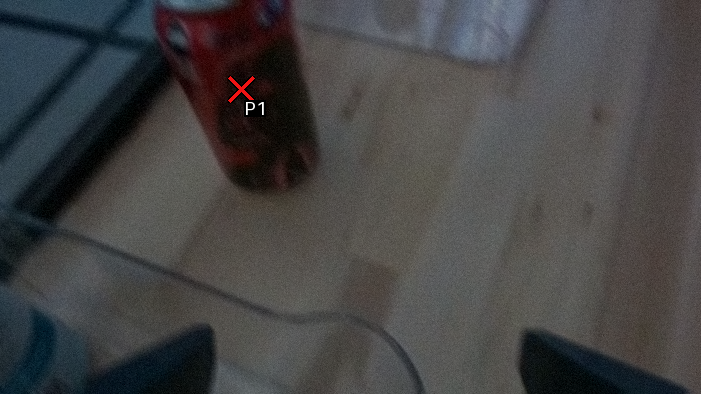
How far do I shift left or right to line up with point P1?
Left: 5.1 cm.
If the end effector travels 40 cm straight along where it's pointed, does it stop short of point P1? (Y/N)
N.
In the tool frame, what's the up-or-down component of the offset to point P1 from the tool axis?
Up: 5.9 cm.
